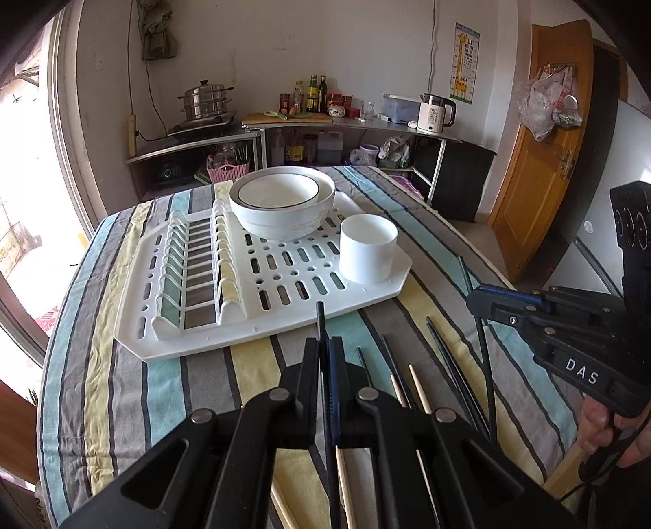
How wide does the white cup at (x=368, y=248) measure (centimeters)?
6.4 cm
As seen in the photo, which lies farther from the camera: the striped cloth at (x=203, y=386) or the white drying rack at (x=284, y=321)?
the white drying rack
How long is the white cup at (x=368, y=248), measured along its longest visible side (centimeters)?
9.1 cm
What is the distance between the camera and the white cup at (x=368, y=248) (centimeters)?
26.5 cm
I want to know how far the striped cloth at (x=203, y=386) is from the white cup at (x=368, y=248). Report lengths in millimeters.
223 mm
